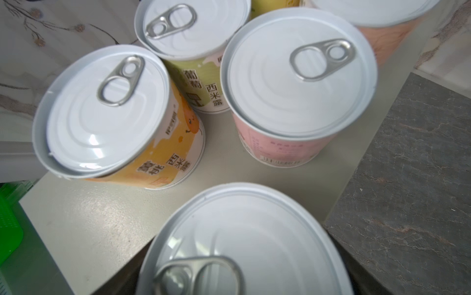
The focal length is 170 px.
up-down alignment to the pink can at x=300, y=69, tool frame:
up: 8.0 cm
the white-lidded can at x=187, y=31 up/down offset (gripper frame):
up: 9.8 cm
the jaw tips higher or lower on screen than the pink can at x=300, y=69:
lower
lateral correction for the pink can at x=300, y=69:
right: 3.1 cm
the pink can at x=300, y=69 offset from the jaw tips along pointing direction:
3.1 cm
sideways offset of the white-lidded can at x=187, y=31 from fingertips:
left: 3.2 cm
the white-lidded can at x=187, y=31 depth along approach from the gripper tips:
6.0 cm
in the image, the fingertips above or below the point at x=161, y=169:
below
